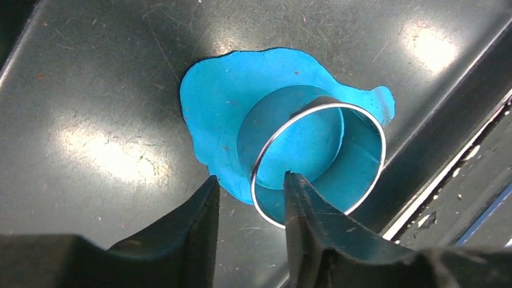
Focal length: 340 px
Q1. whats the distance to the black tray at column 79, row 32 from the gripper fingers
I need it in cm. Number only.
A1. 10.1

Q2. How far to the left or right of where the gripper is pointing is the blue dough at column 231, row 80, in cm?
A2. 1.3 to the left

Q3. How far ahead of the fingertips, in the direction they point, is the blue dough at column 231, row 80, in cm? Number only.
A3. 4.9

